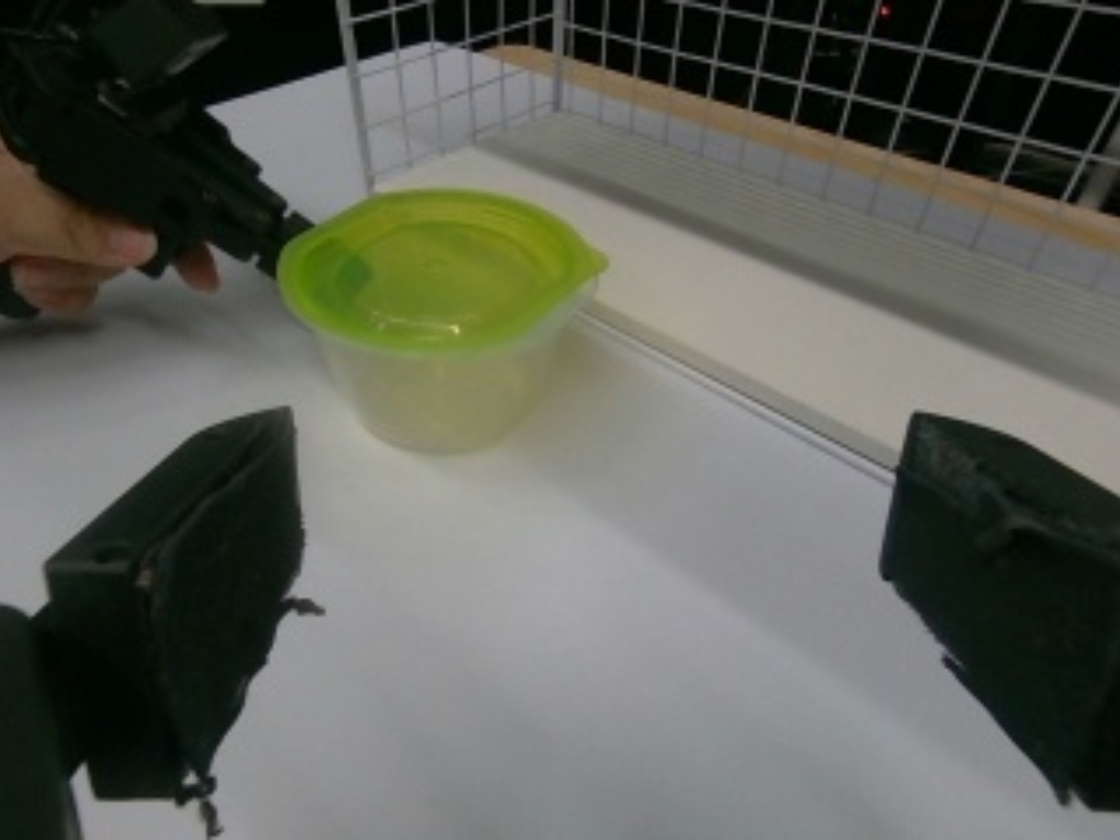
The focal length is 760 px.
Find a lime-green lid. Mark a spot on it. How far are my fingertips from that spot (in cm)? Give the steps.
Where the fingertips would meet: at (576, 478), depth ≈ 11.2 cm
Lime-green lid: at (432, 271), depth ≈ 29.6 cm
Forward = object depth - fingertip depth = 29.6 - 11.2 = 18.4 cm
Right of the fingertips ≈ -4.1 cm
Down from the fingertips ≈ -6.7 cm
Distance = sqrt(forward^2 + right^2 + down^2) = sqrt(18.4^2 + (-4.1)^2 + (-6.7)^2) = 20.0 cm
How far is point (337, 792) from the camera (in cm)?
19.3
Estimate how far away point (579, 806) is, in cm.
19.0
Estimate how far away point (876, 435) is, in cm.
26.6
